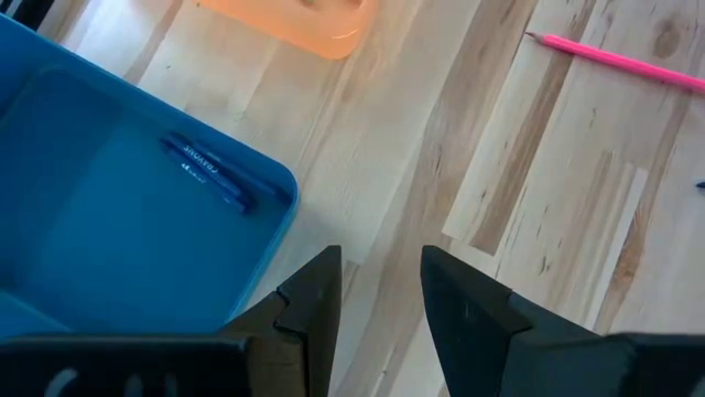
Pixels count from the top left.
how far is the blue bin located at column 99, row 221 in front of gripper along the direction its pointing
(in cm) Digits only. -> 15.1
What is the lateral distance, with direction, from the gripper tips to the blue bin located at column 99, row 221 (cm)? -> 20.5 left
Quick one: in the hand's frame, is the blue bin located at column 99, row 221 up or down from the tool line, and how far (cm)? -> 5.0 down
